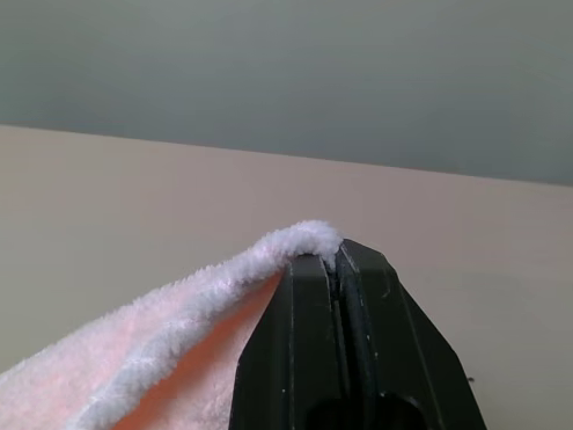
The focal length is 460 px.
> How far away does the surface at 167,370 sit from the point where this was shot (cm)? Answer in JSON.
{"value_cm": 8.8}
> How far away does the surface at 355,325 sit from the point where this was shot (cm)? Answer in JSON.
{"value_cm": 7.0}
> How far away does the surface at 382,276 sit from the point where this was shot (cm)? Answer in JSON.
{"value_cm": 7.7}
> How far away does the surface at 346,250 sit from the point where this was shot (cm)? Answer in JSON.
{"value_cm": 9.0}
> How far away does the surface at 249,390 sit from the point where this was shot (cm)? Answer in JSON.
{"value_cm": 6.2}
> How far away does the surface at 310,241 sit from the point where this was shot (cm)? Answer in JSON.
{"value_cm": 9.4}
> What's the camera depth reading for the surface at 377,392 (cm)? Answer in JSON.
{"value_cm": 6.0}
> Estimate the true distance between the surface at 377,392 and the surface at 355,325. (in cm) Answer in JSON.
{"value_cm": 1.3}
